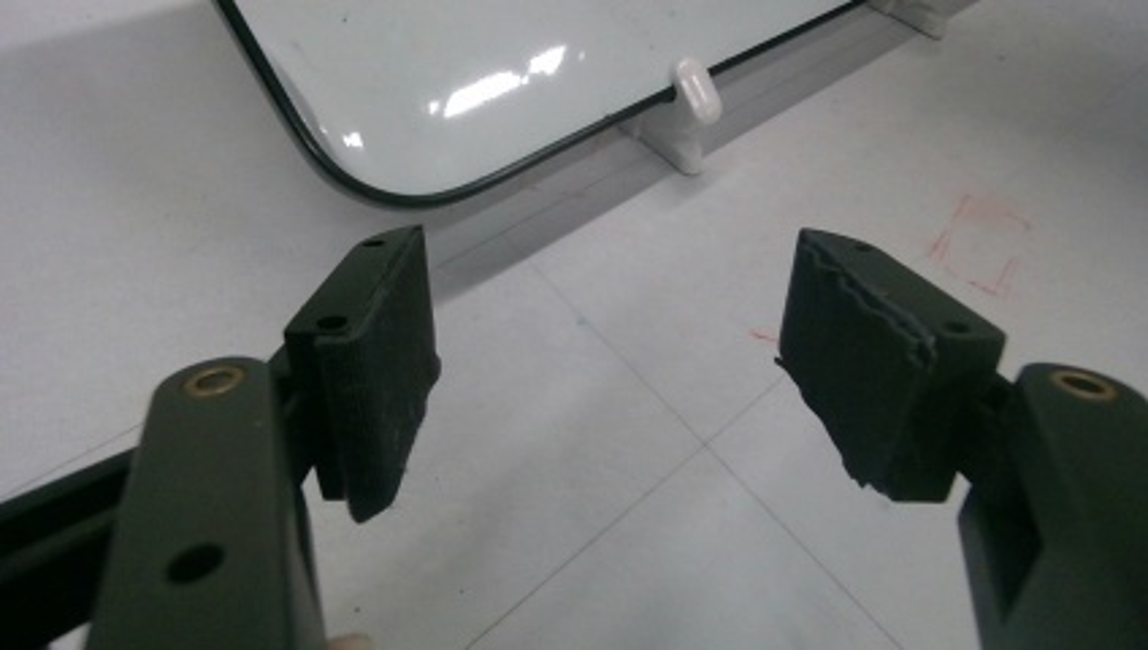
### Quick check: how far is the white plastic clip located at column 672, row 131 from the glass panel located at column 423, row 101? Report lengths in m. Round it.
0.09 meters

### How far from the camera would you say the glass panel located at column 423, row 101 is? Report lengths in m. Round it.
0.15 meters

